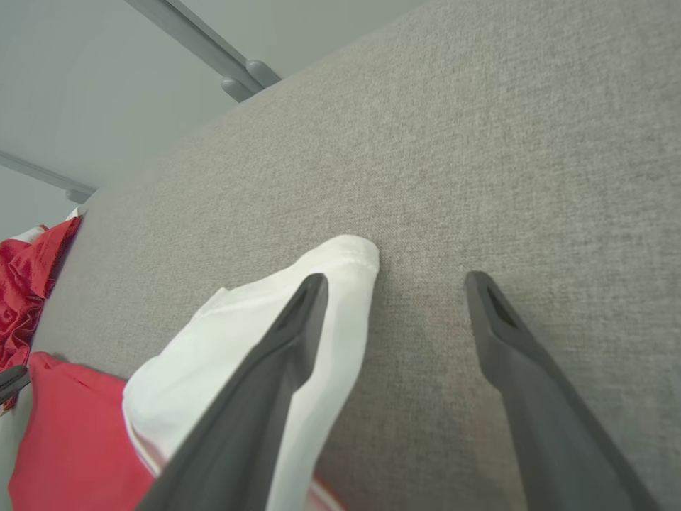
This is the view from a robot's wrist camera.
Taking the point at column 621, row 72 as the reference, the point at column 142, row 72 is farther away by 572 millimetres.
From the lens, the point at column 539, row 172 is about 113 millimetres away.
Measured from the camera, the point at column 609, row 345 is 86 millimetres away.
The camera sees the point at column 678, row 441 at a depth of 72 millimetres.
